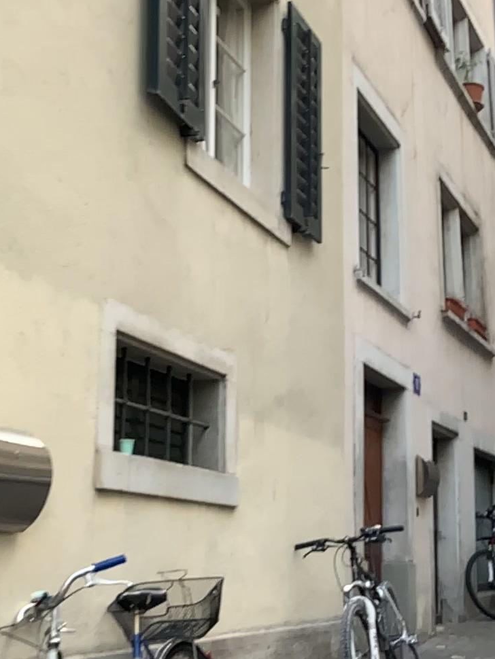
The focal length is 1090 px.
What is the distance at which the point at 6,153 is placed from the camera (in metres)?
3.72

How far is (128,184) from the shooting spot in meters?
4.55

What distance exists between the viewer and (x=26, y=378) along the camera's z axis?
3746 millimetres

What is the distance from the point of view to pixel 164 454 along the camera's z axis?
15.7 feet

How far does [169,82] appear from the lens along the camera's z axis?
4873 mm

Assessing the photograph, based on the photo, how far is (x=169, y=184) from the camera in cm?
492

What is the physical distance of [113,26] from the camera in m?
4.50

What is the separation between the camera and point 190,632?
14.3ft

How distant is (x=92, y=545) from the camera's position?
4.06m
